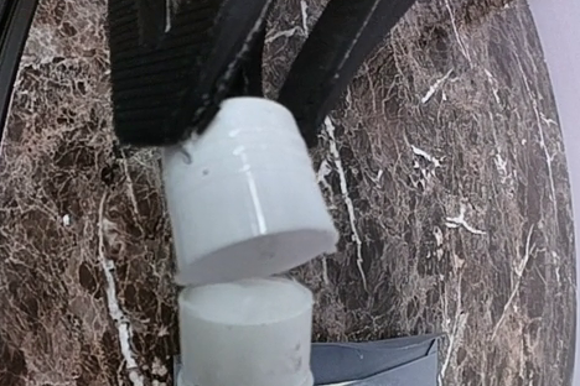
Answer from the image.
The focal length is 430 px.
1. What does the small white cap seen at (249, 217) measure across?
21 millimeters
